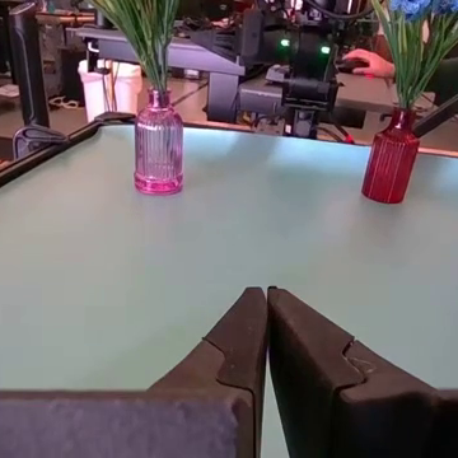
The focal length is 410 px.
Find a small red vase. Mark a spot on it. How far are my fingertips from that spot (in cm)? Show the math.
Where the fingertips would meet: pixel (268, 304), depth ≈ 11.0 cm
Small red vase: pixel (395, 150), depth ≈ 53.8 cm
Ahead = object depth − fingertip depth = 53.8 − 11.0 = 42.8 cm
Right of the fingertips ≈ 20.6 cm
Down from the fingertips ≈ -12.7 cm
Straight-line distance = √(ahead² + right² + down²) = √(42.8² + 20.6² + (-12.7)²) = 49.2 cm
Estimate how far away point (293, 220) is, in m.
0.495
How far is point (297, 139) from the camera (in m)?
0.782
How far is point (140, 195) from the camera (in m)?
0.524
